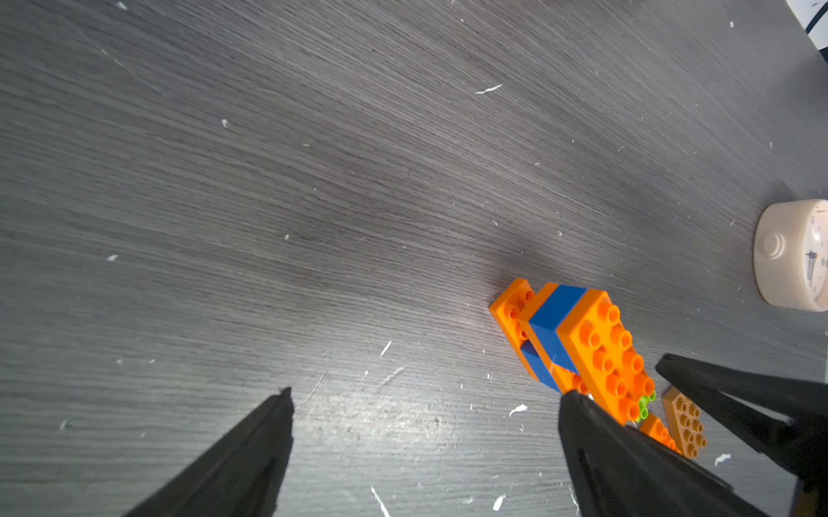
the blue brick at column 567, row 295 separation from fingertips: 10.9cm
